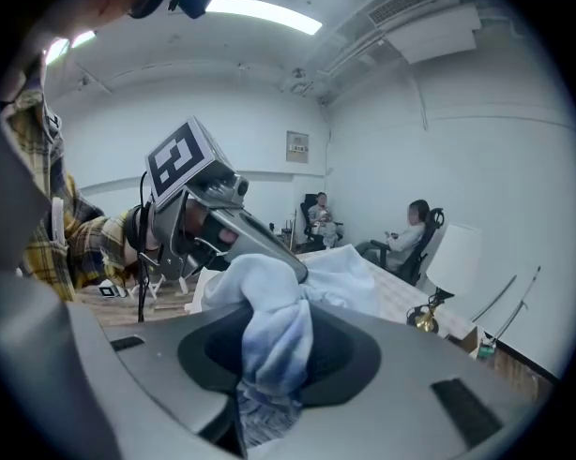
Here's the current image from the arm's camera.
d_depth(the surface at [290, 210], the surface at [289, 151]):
35 centimetres
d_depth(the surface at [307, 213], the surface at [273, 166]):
31 centimetres
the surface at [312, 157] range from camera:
213 centimetres
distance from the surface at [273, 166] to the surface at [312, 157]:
69 centimetres
